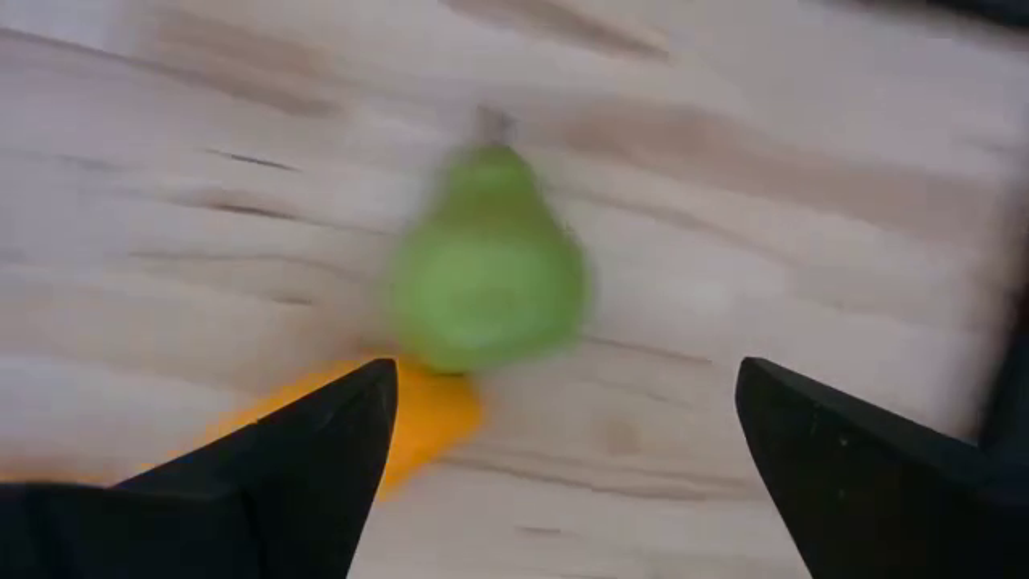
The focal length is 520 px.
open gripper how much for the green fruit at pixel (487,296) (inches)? 2.6 inches
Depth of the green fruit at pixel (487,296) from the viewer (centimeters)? 17.6 centimeters
